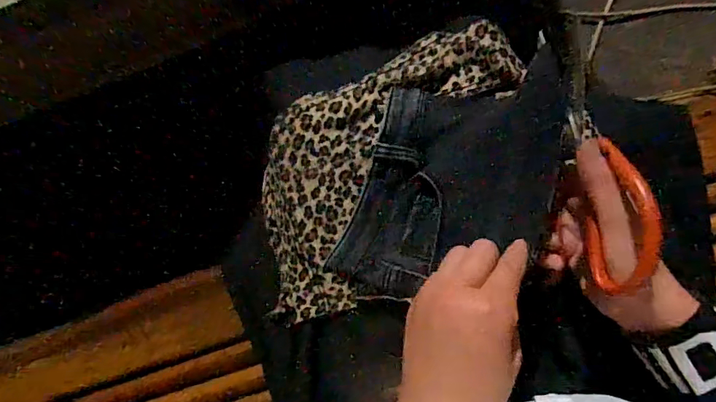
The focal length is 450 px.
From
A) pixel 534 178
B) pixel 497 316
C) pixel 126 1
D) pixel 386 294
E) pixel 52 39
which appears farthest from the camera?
pixel 126 1

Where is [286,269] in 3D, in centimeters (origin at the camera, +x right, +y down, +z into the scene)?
(-7.2, 7.0, 45.4)

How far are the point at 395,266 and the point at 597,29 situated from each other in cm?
63.7

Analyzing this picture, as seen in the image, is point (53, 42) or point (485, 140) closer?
point (485, 140)

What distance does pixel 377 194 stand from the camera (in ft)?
1.356

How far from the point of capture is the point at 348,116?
42.9 cm

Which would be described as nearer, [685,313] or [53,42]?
[685,313]

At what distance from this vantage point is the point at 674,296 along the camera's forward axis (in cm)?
29.0

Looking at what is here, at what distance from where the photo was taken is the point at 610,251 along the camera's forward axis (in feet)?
0.928

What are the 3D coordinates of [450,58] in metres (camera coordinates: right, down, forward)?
(0.084, -0.129, 0.407)

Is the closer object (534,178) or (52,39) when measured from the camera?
(534,178)

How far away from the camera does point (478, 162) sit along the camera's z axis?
0.386 metres

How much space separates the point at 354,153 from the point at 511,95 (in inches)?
5.85

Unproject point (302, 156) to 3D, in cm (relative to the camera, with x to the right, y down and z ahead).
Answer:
(-5.2, -4.3, 42.7)

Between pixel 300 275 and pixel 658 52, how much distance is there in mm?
714

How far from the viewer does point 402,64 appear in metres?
0.441

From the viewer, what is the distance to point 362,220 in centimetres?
41.7

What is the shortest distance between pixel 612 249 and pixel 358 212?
0.211 metres

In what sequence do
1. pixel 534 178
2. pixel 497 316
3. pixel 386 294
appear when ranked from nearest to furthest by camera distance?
pixel 497 316, pixel 534 178, pixel 386 294

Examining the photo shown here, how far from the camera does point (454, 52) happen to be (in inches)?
15.91

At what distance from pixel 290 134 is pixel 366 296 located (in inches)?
6.65

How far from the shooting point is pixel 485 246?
1.008ft

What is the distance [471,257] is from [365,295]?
136mm
